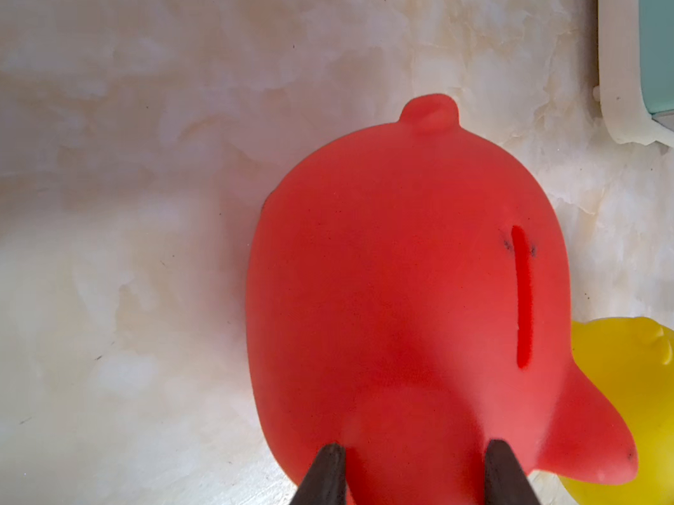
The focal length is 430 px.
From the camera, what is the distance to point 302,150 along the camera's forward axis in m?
0.184

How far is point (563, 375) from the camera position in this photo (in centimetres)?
10.5

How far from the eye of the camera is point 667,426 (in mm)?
198

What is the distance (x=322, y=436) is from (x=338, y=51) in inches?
6.00

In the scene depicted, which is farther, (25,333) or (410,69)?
(410,69)

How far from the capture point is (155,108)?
0.512 feet

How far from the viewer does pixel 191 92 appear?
161mm

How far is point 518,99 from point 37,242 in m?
0.250

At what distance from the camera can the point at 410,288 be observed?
9.1 centimetres

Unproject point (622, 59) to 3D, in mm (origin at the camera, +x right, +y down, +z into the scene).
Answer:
(206, -131, 274)

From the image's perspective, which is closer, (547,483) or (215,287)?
(215,287)

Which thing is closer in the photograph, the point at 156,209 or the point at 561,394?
the point at 561,394

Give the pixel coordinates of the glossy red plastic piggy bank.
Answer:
[406,292]

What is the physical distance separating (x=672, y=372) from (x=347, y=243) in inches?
8.41

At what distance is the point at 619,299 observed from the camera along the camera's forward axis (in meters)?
0.340

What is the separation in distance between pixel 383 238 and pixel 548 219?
0.048 metres

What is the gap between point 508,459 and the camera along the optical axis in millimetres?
86

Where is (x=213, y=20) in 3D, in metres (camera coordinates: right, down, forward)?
(-0.044, -0.081, 0.163)
